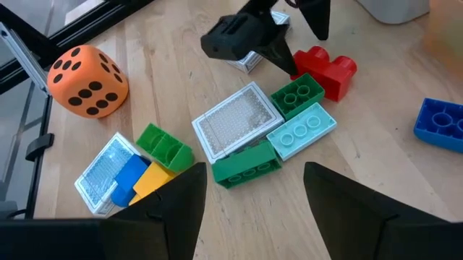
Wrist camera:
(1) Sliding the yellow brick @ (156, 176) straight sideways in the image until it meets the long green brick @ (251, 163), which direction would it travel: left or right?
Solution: right
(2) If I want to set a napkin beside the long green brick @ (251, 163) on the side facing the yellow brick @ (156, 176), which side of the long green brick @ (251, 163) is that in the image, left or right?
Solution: left
